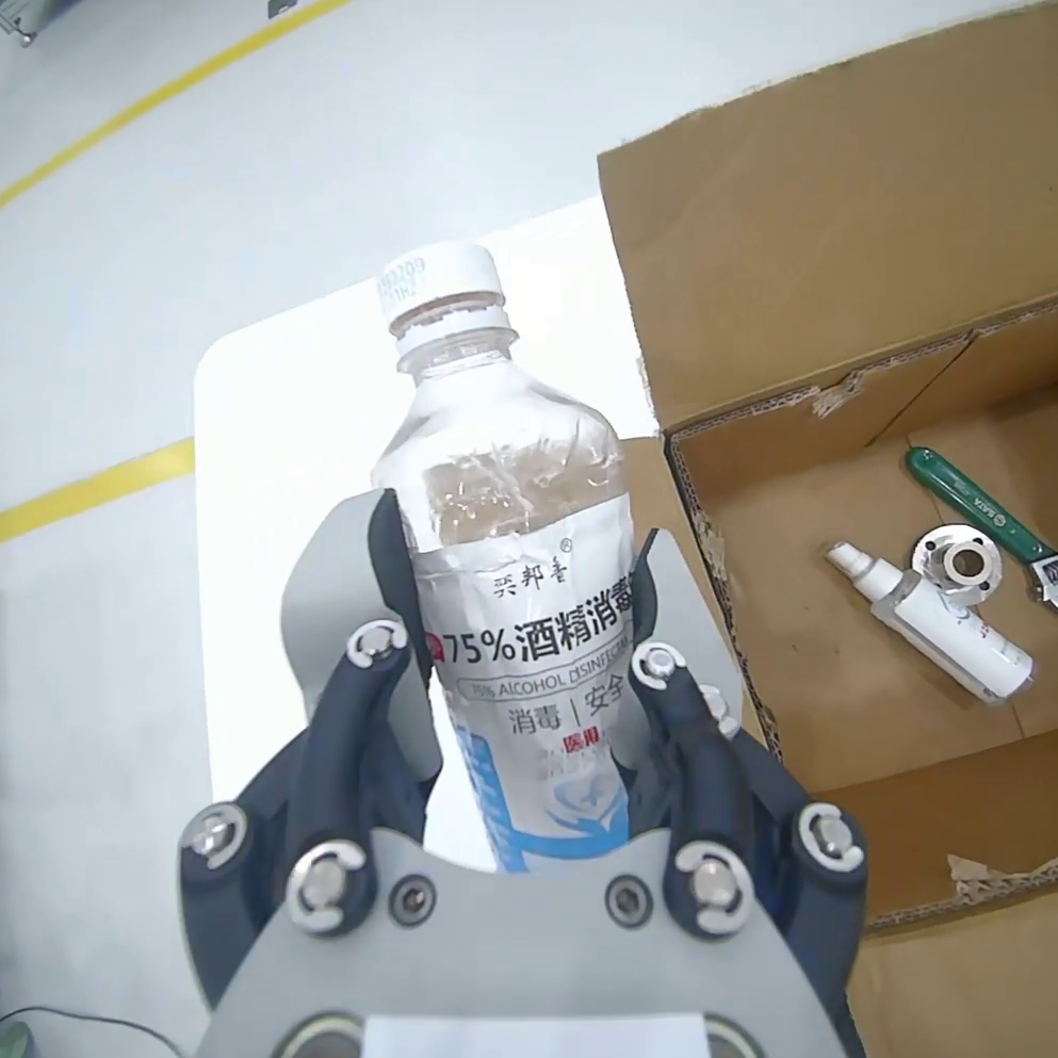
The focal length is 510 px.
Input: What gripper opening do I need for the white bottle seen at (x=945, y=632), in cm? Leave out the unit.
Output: 3.6
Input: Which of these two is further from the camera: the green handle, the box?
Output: green handle
